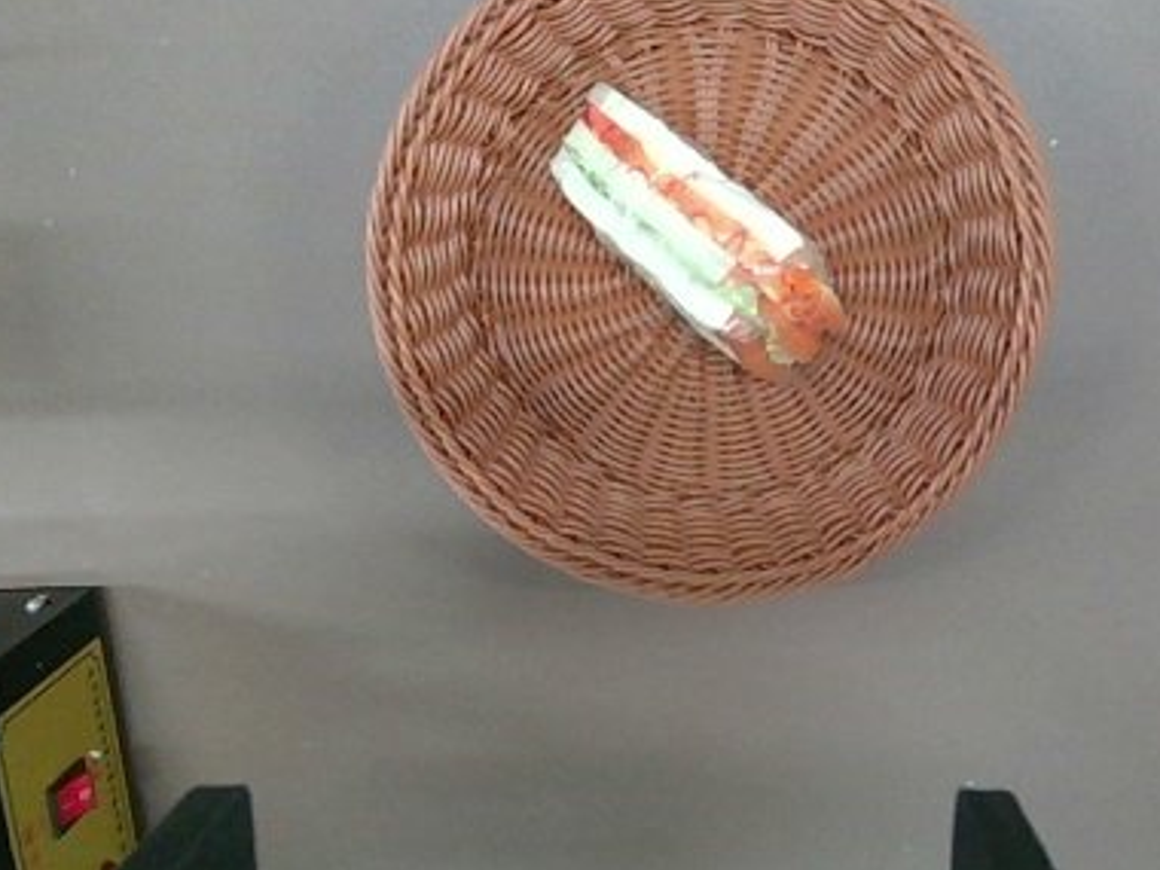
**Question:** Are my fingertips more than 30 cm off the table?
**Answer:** yes

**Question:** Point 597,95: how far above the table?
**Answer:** 2.1 cm

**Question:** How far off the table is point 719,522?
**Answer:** 2.4 cm

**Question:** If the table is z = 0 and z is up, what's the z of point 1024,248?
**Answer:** 5.3 cm

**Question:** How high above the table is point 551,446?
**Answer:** 1.7 cm

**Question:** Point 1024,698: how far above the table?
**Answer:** 0.0 cm

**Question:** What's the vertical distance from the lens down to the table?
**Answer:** 55.9 cm

